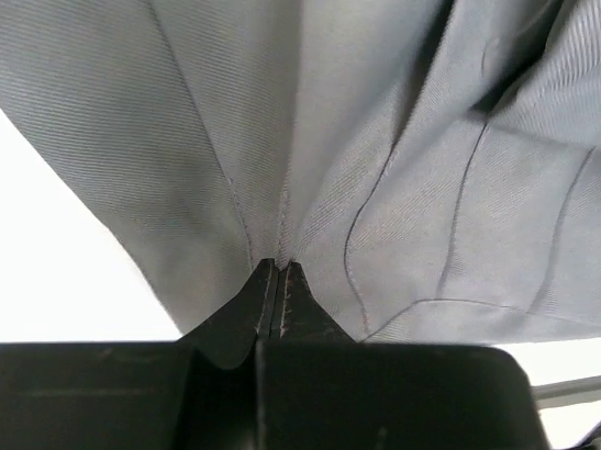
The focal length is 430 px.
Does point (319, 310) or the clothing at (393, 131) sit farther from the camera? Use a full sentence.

Given point (319, 310) and the clothing at (393, 131), the farther one from the lens is the clothing at (393, 131).

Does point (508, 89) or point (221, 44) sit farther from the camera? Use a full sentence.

Given point (508, 89) and point (221, 44), the farther one from the lens is point (508, 89).

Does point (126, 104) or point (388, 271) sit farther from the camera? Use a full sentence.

Given point (126, 104) and point (388, 271), the farther one from the lens is point (388, 271).

